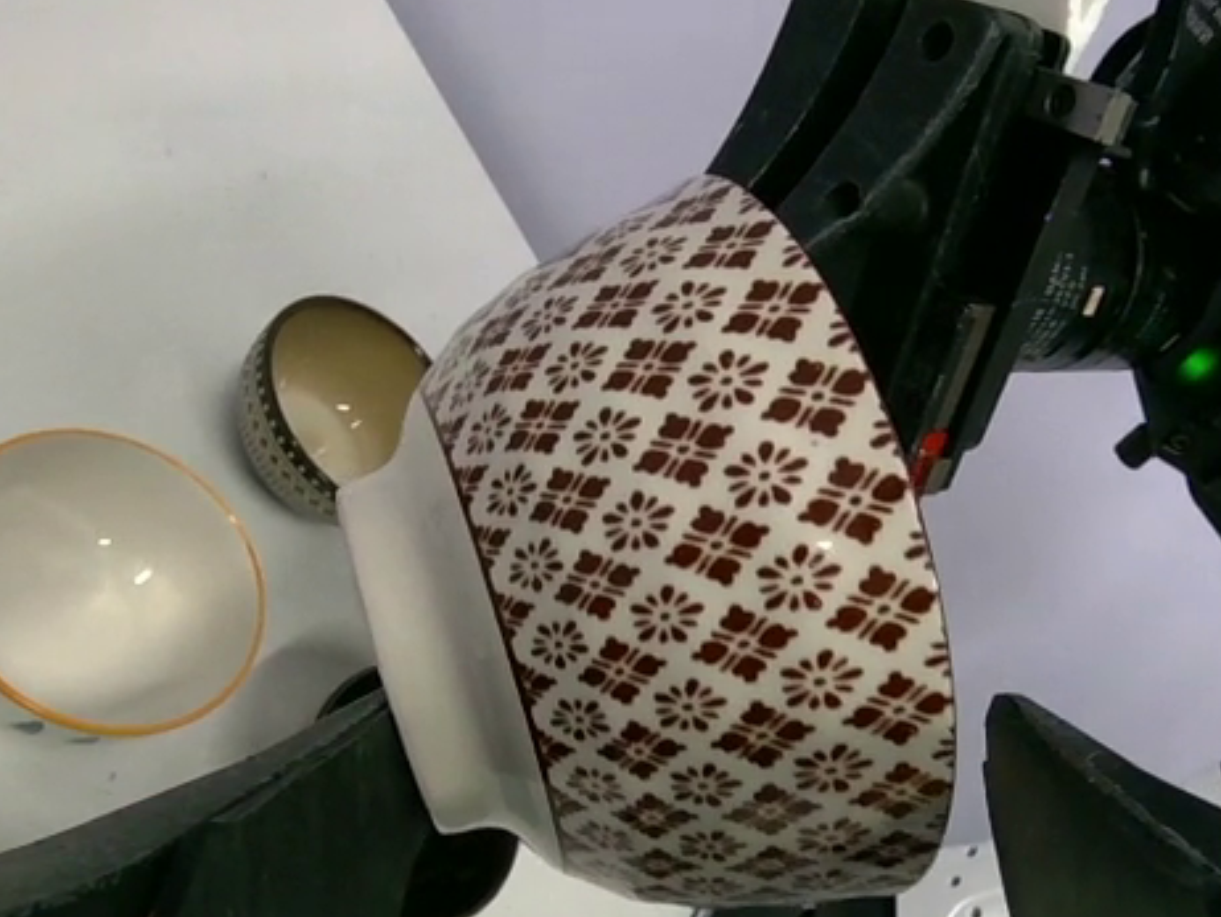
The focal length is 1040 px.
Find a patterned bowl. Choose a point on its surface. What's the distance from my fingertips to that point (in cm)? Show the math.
Where the fingertips would meet: pixel (708, 711), depth: about 14.9 cm
Patterned bowl: pixel (651, 593), depth: about 11.8 cm
Ahead = object depth - fingertip depth = 11.8 - 14.9 = -3.1 cm
Right of the fingertips: about -0.5 cm
Down from the fingertips: about -1.7 cm
Total distance = sqrt(ahead^2 + right^2 + down^2) = sqrt((-3.1)^2 + (-0.5)^2 + (-1.7)^2) = 3.6 cm
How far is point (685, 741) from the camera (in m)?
0.121
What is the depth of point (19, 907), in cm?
7.0
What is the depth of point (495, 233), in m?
0.723
